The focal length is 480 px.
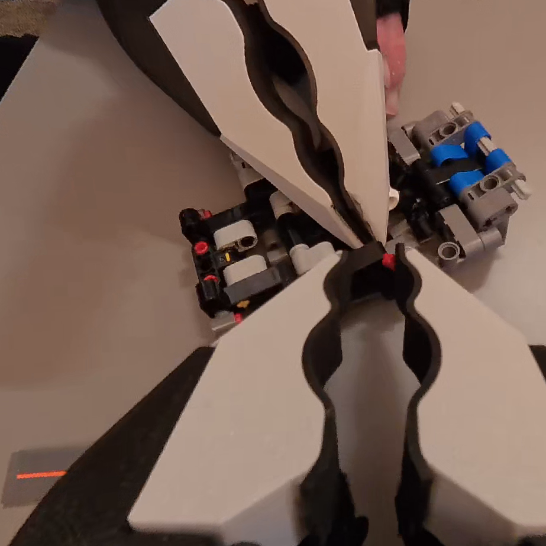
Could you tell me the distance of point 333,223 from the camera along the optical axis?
0.17 meters

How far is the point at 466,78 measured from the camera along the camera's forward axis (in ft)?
0.71

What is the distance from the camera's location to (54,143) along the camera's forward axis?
25.6cm

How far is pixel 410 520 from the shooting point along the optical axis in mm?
137

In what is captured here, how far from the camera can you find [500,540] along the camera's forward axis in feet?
0.18

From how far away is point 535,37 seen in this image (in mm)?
218

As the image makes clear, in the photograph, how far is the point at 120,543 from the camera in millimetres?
64
